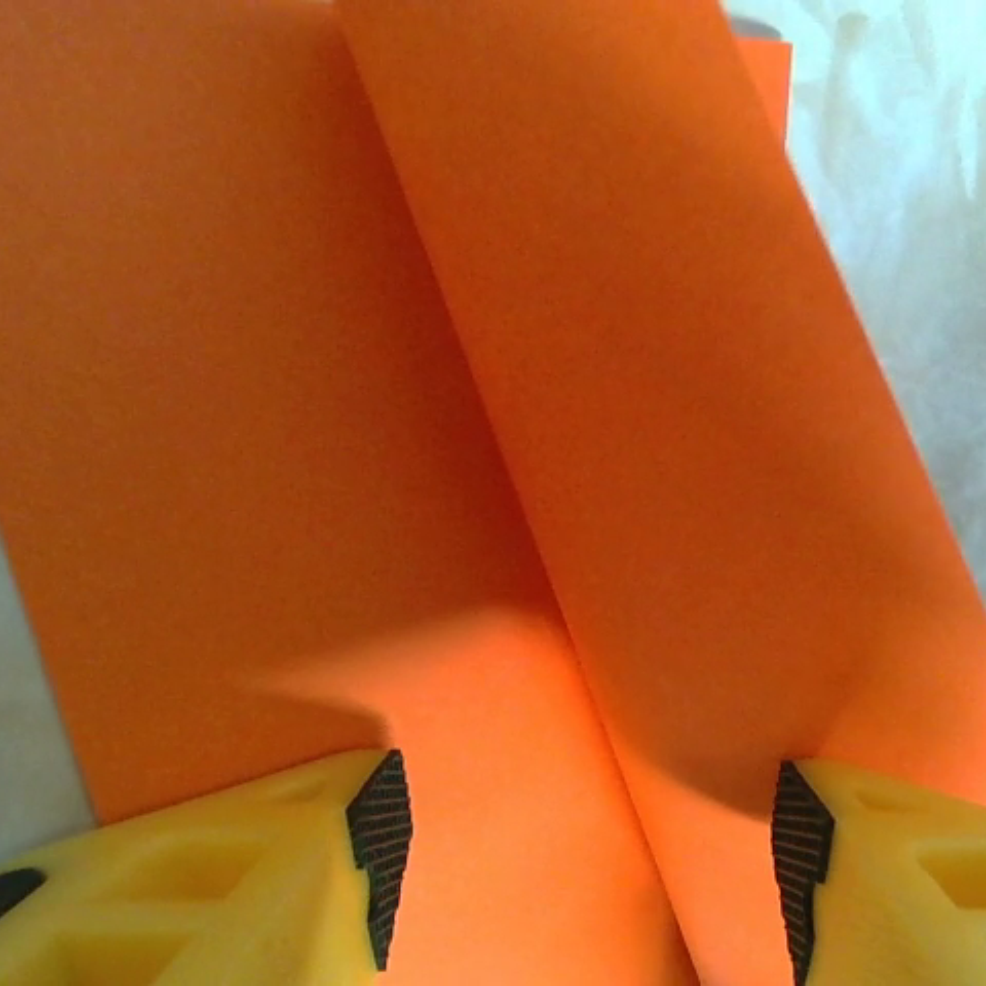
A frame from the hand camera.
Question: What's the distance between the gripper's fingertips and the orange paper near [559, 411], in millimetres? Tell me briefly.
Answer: roughly 45 millimetres

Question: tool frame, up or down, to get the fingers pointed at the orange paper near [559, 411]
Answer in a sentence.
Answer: It's up.

